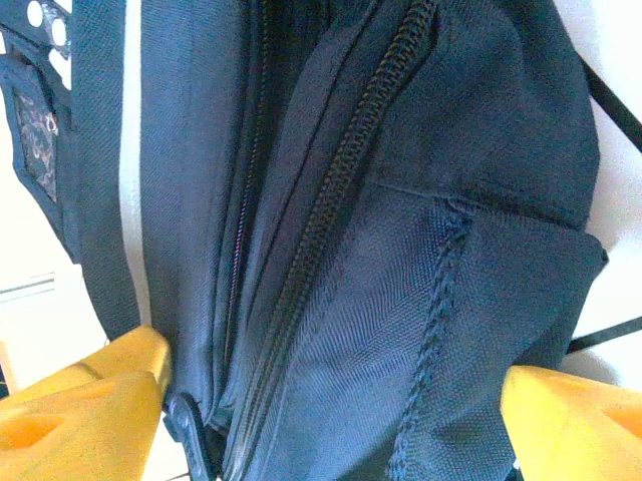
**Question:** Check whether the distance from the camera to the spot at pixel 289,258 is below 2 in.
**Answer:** no

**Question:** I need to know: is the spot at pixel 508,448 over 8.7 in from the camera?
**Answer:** no

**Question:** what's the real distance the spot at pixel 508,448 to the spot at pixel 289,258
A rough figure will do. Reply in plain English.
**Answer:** It's about 3 in.

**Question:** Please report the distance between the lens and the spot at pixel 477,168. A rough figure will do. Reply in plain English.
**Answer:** It's about 3 in away.

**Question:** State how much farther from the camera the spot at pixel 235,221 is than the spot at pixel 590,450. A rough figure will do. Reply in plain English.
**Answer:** About 2 in.

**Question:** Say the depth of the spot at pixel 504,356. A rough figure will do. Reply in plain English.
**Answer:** Depth: 4 in.

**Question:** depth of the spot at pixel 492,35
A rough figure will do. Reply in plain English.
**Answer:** Close to 4 in.

